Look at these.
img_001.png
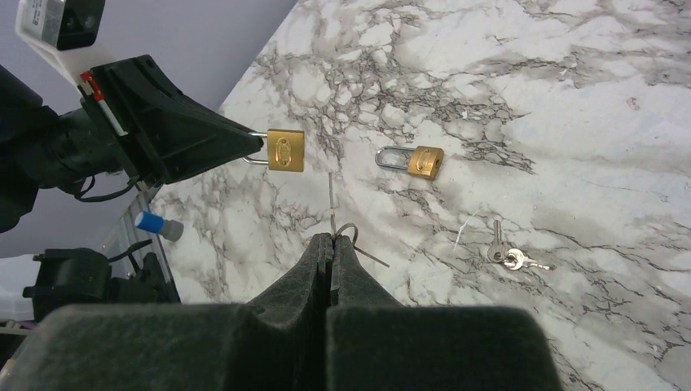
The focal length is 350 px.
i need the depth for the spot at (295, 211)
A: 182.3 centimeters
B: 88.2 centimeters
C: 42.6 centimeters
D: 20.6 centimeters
C
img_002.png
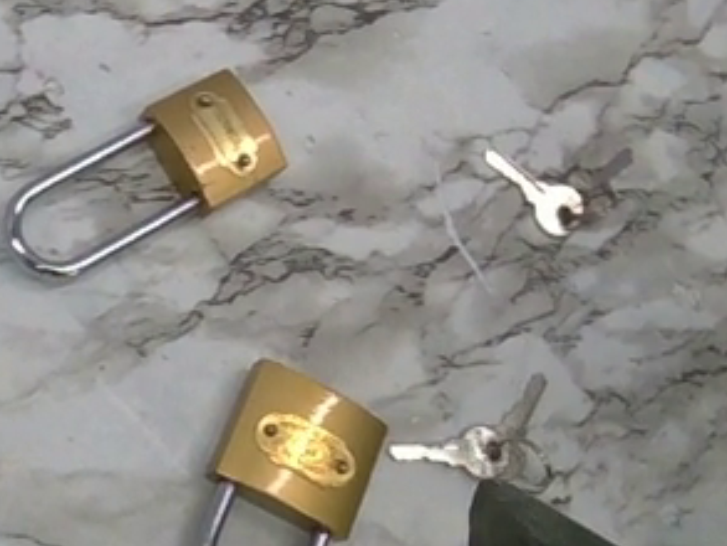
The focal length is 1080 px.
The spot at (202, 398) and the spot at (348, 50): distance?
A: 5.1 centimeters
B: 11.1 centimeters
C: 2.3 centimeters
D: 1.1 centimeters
B
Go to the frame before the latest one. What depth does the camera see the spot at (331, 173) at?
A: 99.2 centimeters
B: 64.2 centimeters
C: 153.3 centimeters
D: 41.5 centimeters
D
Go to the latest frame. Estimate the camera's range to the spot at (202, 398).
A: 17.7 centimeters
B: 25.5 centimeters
B
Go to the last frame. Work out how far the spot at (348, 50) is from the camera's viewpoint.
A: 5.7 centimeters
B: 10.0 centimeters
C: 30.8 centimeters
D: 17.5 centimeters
C
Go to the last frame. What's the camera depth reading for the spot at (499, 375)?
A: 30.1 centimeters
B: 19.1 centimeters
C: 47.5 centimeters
A
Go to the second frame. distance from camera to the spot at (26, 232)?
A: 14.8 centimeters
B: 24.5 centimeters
B
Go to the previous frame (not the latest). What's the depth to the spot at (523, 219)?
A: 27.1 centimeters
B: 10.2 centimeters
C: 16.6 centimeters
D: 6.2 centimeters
A
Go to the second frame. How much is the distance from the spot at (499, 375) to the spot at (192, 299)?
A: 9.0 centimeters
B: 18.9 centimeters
A
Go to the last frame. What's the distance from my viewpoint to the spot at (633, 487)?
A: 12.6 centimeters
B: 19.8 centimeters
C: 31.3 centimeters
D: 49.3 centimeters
C
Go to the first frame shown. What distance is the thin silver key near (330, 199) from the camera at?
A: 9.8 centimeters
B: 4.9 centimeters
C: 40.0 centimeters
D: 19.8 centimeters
C
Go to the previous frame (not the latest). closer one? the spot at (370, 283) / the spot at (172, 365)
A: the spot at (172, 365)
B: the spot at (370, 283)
A
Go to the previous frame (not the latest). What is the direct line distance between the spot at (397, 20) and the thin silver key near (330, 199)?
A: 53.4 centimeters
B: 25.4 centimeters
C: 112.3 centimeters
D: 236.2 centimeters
B
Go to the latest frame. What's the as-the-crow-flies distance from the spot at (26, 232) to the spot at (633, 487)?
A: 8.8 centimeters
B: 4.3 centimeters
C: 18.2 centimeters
C
